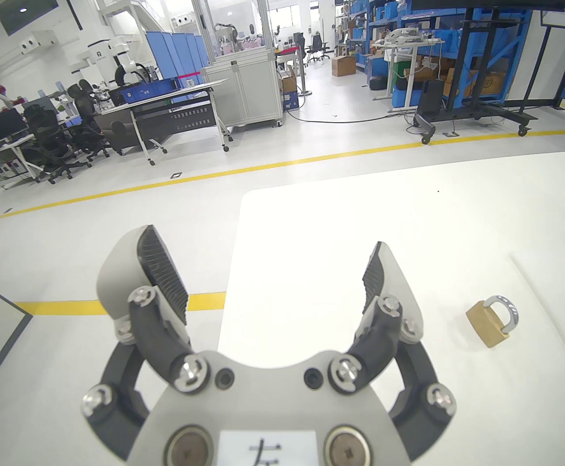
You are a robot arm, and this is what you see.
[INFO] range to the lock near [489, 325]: 0.2 m
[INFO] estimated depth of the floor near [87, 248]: 1.7 m
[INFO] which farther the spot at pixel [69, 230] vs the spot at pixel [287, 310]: the spot at pixel [69, 230]
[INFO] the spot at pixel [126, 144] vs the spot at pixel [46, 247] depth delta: 1.3 m
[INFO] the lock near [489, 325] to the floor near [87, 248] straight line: 2.3 m
